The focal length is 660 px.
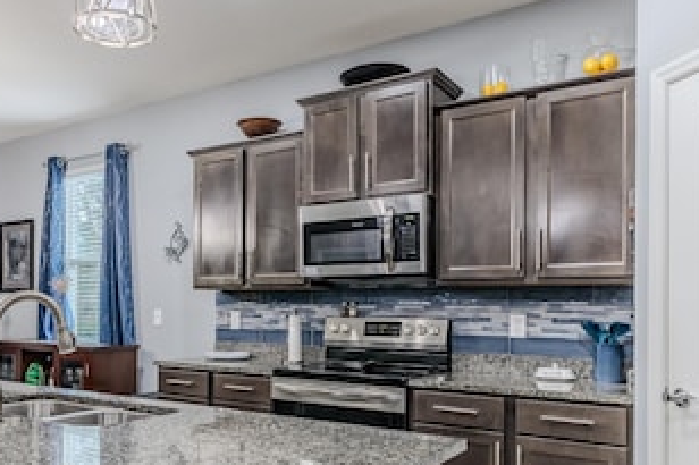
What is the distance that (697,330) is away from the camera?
95.2 inches

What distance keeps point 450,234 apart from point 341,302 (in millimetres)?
942

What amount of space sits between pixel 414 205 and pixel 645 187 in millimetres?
1148

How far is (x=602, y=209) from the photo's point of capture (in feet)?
10.4

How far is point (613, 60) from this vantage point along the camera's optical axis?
10.7 feet

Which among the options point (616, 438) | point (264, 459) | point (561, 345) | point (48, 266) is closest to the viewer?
point (264, 459)

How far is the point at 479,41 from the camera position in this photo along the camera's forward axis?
3978 mm

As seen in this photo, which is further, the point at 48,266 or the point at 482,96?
the point at 48,266

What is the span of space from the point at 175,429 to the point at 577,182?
2.27 m

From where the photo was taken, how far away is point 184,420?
5.90 ft

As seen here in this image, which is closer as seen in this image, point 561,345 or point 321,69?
point 561,345

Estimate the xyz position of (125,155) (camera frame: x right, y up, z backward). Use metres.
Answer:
(-1.81, 0.61, -5.22)

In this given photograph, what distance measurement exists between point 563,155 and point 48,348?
3.85 metres

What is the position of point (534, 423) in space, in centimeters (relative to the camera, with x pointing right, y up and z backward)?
(79, -85, -292)

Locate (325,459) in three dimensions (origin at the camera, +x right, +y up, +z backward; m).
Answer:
(-0.05, -0.48, -1.35)

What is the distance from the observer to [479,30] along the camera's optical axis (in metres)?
3.99

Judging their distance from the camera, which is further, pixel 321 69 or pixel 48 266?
pixel 48 266

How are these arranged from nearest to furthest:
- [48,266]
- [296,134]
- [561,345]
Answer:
1. [561,345]
2. [296,134]
3. [48,266]

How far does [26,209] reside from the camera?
594 cm

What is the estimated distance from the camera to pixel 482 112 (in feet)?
11.5

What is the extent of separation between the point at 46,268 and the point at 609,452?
4604 mm

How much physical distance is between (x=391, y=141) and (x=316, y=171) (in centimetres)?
48

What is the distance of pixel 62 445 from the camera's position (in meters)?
1.40
